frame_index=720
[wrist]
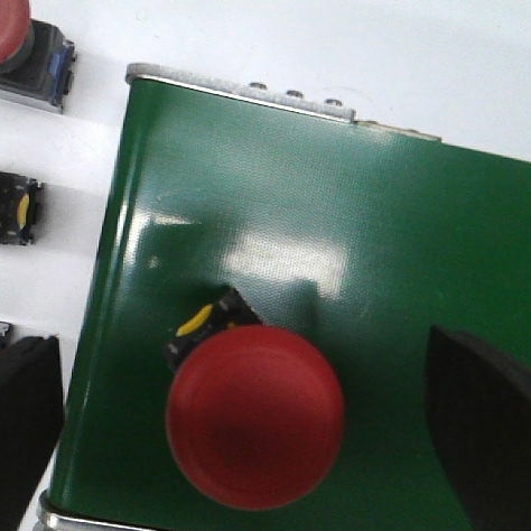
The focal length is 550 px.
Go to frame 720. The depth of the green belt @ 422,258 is 19.6 centimetres.
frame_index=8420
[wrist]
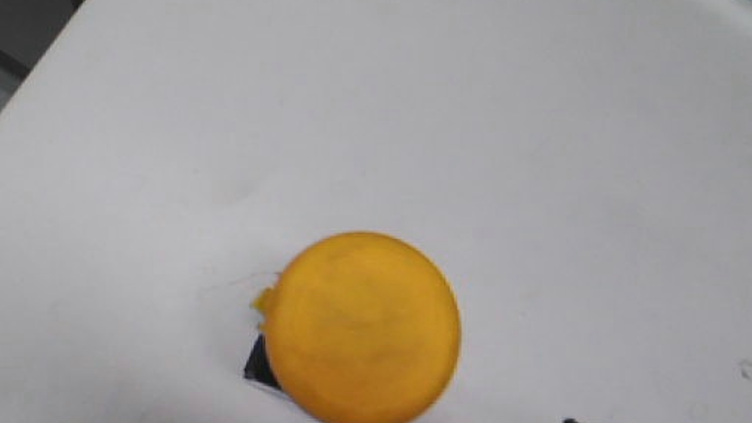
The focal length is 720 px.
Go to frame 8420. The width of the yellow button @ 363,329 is 3.9 centimetres.
